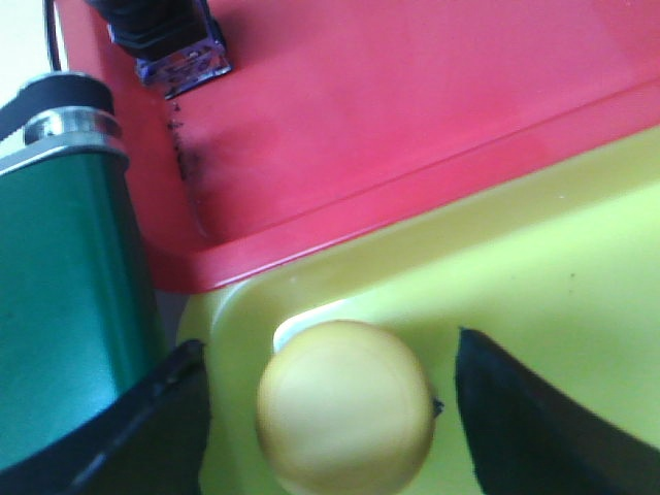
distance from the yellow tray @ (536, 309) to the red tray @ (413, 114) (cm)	8.9
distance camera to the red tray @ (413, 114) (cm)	20.7
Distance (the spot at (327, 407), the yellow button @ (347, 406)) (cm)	0.4
